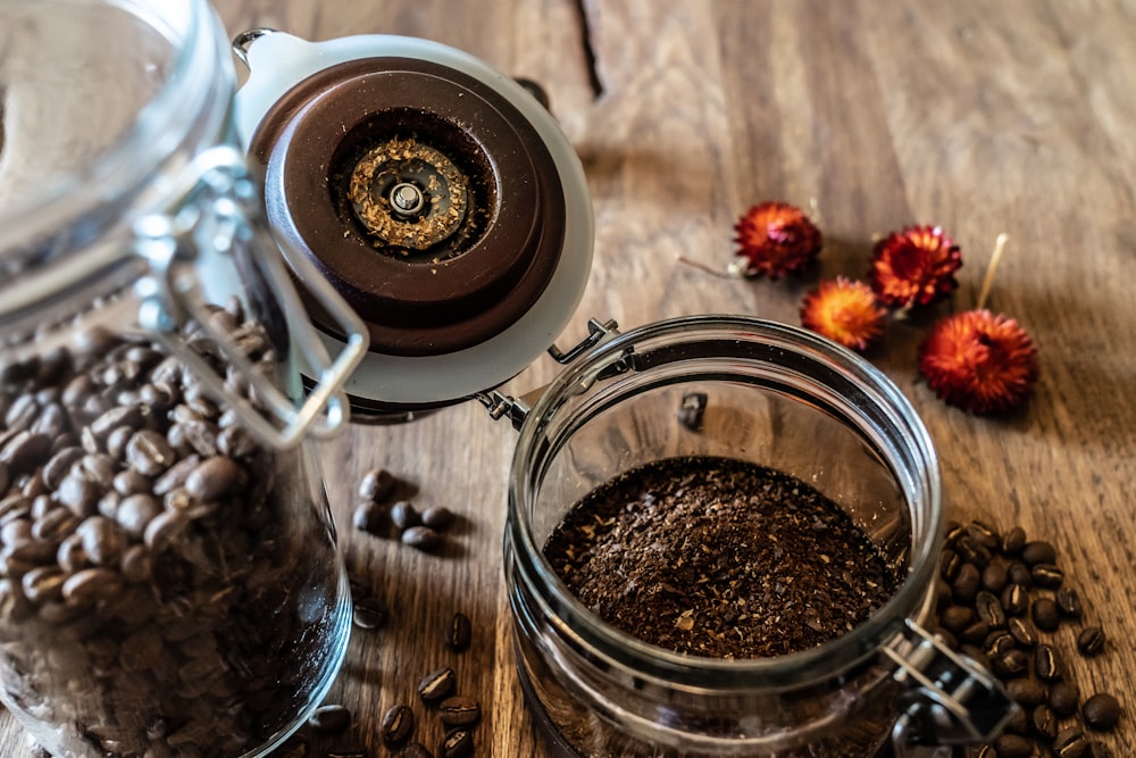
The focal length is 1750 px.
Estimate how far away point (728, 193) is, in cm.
55.4
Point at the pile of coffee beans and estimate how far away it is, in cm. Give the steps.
Position in the image: (399, 514)
Endpoints: (358, 491), (444, 539)
Apparent span = √((444 - 358)² + (539 - 491)²) = 98 px
Physical span ≈ 2.7 cm
Depth = focal length × physical span / apparent span = 1750 × 2.7 / 98 = 48.2 cm
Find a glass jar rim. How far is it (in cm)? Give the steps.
Position in the image: (718, 666)
Endpoints: (510, 509), (940, 533)
Apparent span = √((940 - 510)² + (533 - 509)²) = 431 px
Physical span ≈ 9.4 cm
Depth = focal length × physical span / apparent span = 1750 × 9.4 / 431 = 38.2 cm
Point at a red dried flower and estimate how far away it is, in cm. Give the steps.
Position in the image: (979, 361)
Endpoints: (920, 346), (1036, 376)
Apparent span = √((1036 - 920)² + (376 - 346)²) = 120 px
Physical span ≈ 3.4 cm
Depth = focal length × physical span / apparent span = 1750 × 3.4 / 120 = 49.6 cm
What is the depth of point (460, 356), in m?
0.445
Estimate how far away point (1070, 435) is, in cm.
50.0
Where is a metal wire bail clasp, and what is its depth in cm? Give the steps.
Position in the image: (241, 271)
Endpoints: (175, 191), (323, 432)
Apparent span = √((323 - 175)² + (432 - 191)²) = 283 px
Physical span ≈ 5.7 cm
Depth = focal length × physical span / apparent span = 1750 × 5.7 / 283 = 35.2 cm
